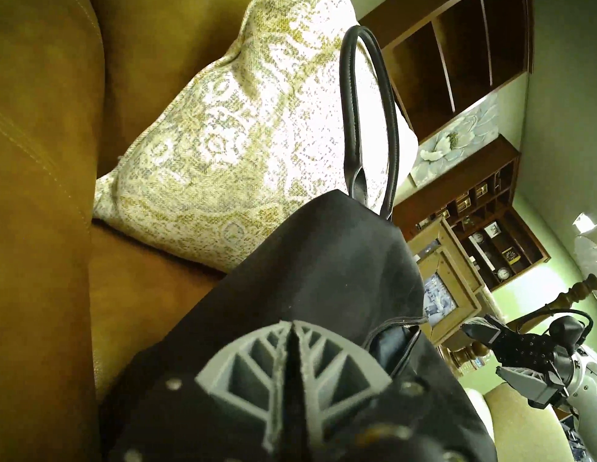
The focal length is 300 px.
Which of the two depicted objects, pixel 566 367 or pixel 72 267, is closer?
pixel 72 267

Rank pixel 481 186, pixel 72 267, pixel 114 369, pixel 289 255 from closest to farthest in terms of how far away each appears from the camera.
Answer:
pixel 289 255 < pixel 72 267 < pixel 114 369 < pixel 481 186

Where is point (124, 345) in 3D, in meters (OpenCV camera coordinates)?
(-0.171, 0.111, 0.267)

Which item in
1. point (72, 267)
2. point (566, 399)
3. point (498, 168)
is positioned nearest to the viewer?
point (72, 267)

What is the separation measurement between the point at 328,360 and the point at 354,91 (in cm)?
22.8

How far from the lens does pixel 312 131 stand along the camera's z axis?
1.098 ft

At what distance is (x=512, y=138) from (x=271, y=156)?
3.972 metres

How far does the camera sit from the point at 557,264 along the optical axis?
3613 millimetres

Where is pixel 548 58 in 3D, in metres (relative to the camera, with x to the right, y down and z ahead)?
(1.991, -1.398, 1.965)

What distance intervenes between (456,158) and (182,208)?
3448 mm

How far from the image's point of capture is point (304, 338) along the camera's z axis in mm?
100

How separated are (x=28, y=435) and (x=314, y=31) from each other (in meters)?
0.388

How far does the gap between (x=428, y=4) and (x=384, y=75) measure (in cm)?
145.8

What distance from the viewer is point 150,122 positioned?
1.287ft

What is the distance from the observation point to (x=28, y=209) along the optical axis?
0.143 m

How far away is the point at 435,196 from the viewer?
3335 millimetres

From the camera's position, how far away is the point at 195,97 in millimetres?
319

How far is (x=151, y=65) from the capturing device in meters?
0.375

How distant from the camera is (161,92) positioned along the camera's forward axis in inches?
15.24

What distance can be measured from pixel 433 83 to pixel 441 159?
1239 mm

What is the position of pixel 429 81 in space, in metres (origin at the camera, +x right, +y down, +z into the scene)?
(0.911, -1.045, 1.985)

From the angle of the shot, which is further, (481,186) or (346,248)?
(481,186)
